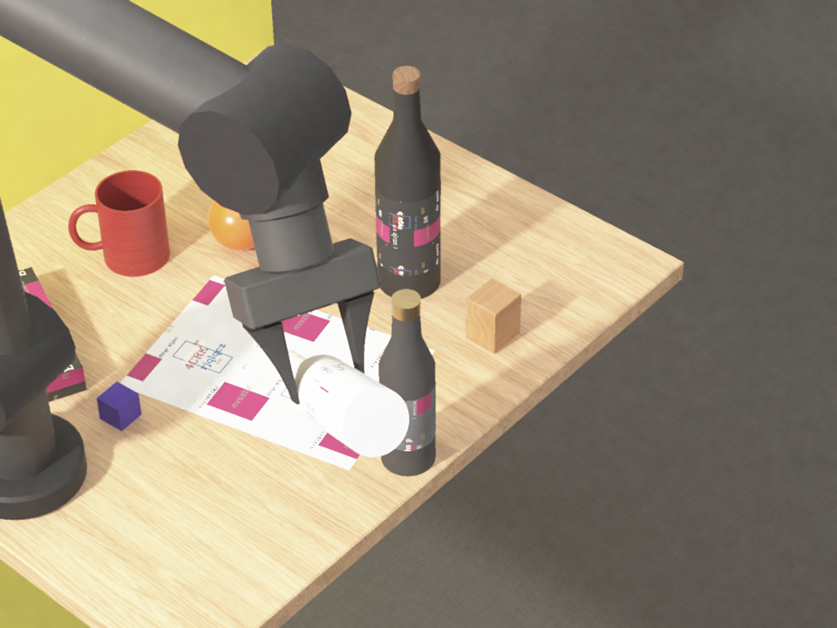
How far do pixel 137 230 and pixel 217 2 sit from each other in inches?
16.54

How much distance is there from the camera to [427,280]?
237.0cm

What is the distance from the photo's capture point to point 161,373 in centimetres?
229.3

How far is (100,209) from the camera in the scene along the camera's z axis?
2366 millimetres

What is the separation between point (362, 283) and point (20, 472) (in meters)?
0.55

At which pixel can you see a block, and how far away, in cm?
[119,406], 220.9 cm

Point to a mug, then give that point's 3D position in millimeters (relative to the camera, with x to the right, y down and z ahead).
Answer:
[128, 223], at (-340, -106, 2361)

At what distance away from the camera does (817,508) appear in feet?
10.86

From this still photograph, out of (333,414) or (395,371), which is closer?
(333,414)

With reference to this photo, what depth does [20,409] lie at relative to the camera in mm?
2036

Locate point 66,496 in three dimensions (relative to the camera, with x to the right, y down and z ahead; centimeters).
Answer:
(-37.4, 19.4, 213.8)

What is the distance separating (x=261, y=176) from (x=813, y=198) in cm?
240.1

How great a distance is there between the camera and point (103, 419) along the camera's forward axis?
2.24 metres

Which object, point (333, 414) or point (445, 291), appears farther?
point (445, 291)

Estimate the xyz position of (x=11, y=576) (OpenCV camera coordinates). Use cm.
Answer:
(-57.8, 37.4, 286.0)

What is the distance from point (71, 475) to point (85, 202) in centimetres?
50.0

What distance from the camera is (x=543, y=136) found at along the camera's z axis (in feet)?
13.31

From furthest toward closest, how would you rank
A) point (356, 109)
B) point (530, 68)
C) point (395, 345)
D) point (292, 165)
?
point (530, 68)
point (356, 109)
point (395, 345)
point (292, 165)

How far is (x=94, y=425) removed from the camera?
2234mm
